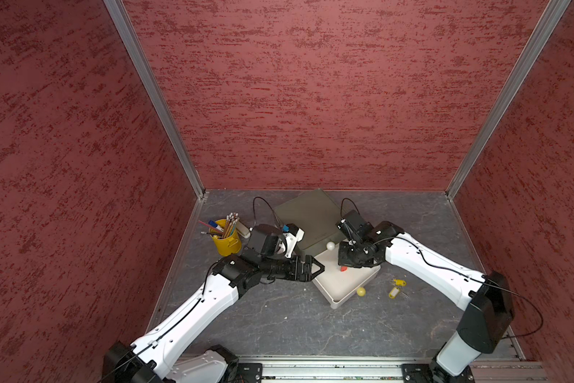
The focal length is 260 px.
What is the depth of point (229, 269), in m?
0.539
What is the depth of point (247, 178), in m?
1.222
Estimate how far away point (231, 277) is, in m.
0.526
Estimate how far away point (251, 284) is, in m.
0.540
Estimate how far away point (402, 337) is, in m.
0.835
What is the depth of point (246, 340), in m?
0.824
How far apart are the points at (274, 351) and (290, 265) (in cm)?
32.2
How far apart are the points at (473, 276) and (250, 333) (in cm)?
66.3
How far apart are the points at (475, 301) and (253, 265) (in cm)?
43.1
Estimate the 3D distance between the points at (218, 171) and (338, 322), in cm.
81.9
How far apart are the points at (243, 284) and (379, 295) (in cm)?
55.3
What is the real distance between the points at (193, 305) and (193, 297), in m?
0.017
